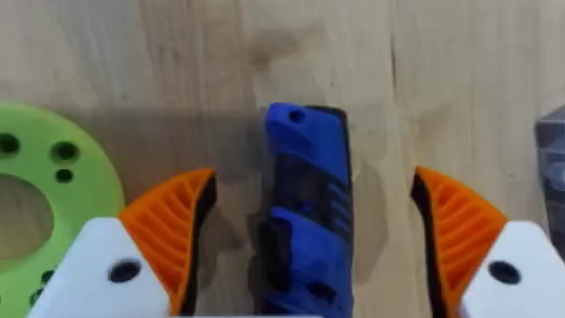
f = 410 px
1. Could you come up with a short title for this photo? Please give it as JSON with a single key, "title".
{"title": "Gripper Reaching Around a Blue and Black Object"}
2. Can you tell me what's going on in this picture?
Two orange and white gripper fingers are open on either side of a blue and black object on a wooden surface, with a green ring-shaped piece with holes at the left and part of a grey object at the right edge.
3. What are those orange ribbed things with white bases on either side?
gripper fingers
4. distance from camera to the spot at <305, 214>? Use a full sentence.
The image puts the spot at <305, 214> at a depth of 192 millimetres.
